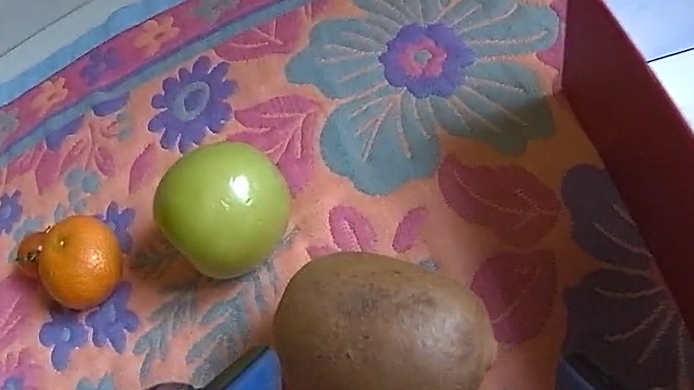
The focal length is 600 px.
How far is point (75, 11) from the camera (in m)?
0.34
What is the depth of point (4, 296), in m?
0.24
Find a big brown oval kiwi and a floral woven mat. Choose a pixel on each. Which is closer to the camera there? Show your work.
Big brown oval kiwi: pixel (384, 337), depth: about 15.9 cm
Floral woven mat: pixel (418, 68), depth: about 26.1 cm
Depths: 15.9 < 26.1
Closer to the camera: big brown oval kiwi
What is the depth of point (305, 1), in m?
0.29
